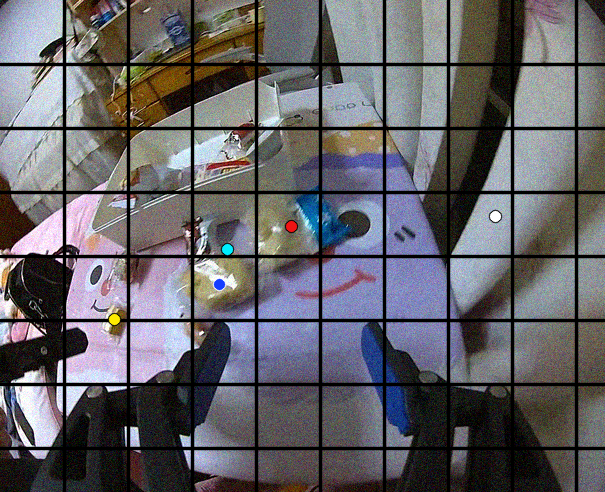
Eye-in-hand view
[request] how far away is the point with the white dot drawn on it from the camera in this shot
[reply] 14.1 centimetres
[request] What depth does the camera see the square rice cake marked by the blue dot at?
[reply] 26.5 centimetres
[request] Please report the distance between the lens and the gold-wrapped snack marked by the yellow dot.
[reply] 29.8 centimetres
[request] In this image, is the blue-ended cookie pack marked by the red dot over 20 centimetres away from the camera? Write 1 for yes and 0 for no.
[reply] 1
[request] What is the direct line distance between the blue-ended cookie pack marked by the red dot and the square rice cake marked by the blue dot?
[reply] 10.2 centimetres
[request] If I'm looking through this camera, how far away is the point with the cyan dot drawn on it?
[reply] 32.5 centimetres
